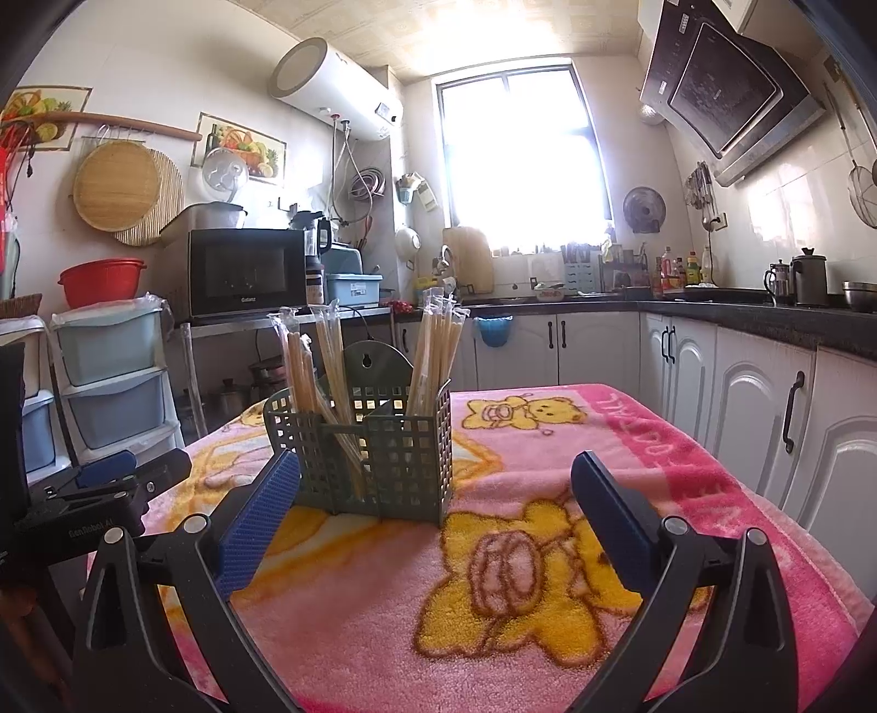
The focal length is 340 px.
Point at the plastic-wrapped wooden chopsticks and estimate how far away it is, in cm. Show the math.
Location: (433, 351)
Edge pixels: (415, 351), (453, 360)
Apparent size = sqrt((453 - 415)^2 + (360 - 351)^2) = 39 px
Actual size: about 3.9 cm
Distance from the camera = focal length * actual size / apparent size = 340 * 3.9 / 39 = 34.0 cm
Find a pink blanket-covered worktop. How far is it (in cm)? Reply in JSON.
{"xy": [575, 549], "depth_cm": 21.9}
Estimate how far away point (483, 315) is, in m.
1.618
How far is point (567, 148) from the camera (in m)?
1.893
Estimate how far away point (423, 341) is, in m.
0.330
